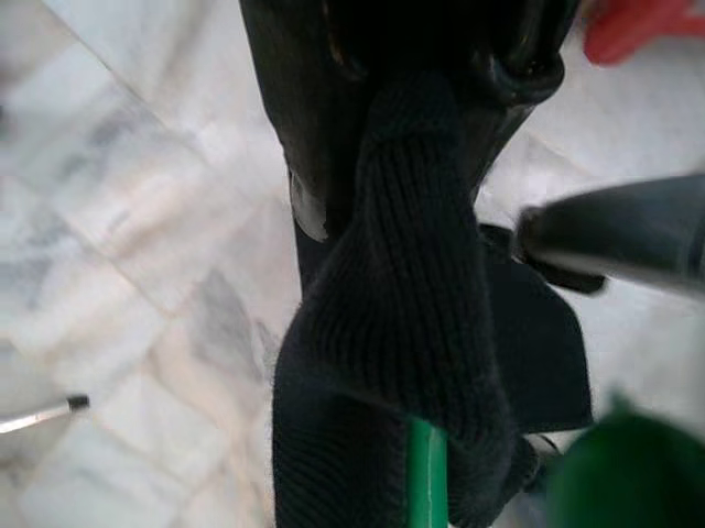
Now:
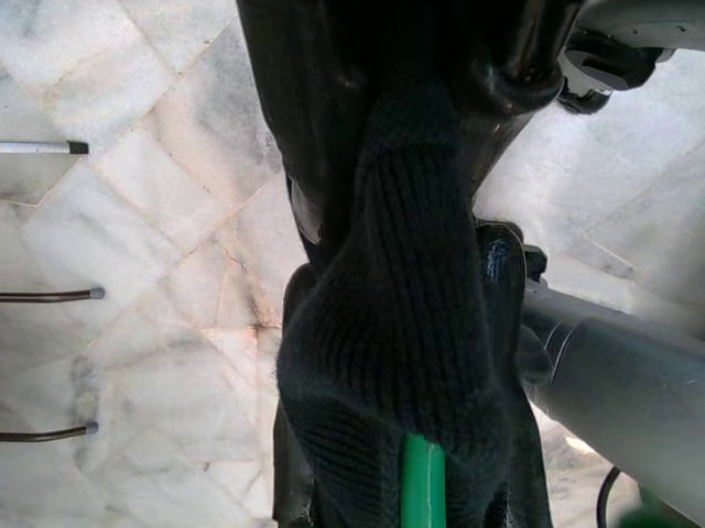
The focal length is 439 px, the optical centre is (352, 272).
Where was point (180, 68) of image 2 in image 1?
[172, 311]
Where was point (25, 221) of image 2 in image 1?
[23, 490]
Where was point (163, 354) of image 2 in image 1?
out of view
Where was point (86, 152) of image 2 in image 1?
[87, 404]
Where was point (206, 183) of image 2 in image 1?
[208, 411]
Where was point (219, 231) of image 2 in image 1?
[228, 458]
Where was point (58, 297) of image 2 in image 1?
out of view
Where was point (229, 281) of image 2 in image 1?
[245, 509]
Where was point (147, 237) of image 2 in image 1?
[153, 479]
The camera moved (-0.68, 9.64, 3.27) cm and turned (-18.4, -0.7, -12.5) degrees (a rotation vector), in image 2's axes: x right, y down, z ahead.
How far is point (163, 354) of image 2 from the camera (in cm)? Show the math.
Same point in image 1: out of view, so can't triangulate
Estimated depth ≈ 95.6 cm
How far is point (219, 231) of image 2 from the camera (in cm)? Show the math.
Same point in image 1: (228, 458)
Lens distortion: small
With the camera's turn undone = (228, 458) rotated by (18.4, 0.7, 12.5) degrees = (222, 280)
Parallax in y = 280 - 231 = 49 px
Pixels from centre = 280 - 272 = 8 px
Depth = (focal length · move down - pixels from centre · move ahead) / parallax = (439 · 9.64 - 8 · 3.27) / 49 = (4231.96 - 26.16) / 49 = 4205.8 / 49 = 85.8 cm
